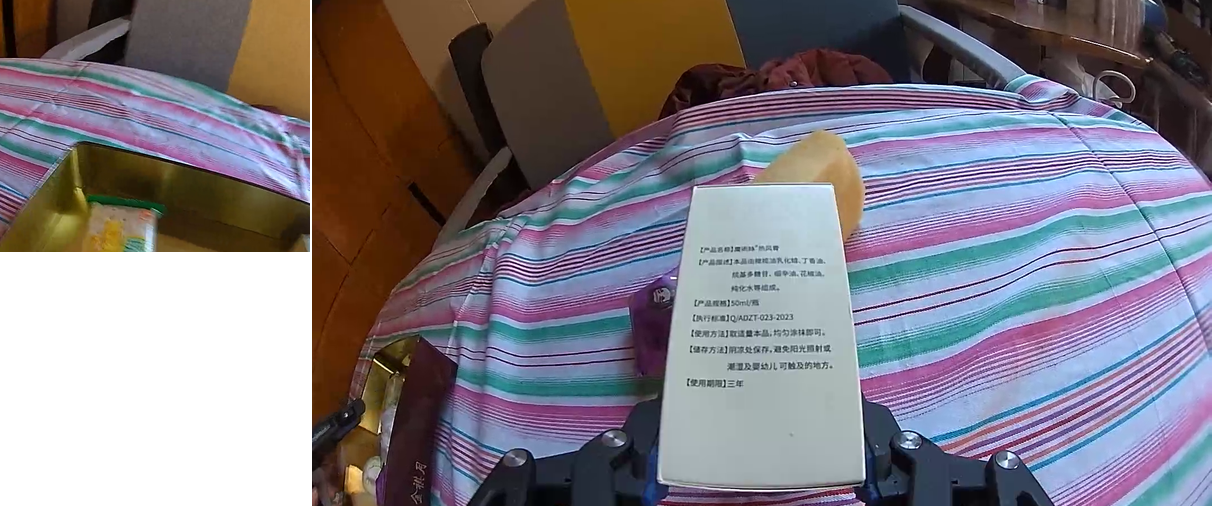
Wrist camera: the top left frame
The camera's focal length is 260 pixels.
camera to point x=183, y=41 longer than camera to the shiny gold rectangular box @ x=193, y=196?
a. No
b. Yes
b
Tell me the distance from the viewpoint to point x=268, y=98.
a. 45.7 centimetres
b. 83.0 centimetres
b
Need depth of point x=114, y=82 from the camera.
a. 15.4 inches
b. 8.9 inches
a
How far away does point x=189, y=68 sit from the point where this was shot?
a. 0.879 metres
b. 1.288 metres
a
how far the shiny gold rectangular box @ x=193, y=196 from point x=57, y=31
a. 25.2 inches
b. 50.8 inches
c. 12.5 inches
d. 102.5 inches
b
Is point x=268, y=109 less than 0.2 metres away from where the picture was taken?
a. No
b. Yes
a
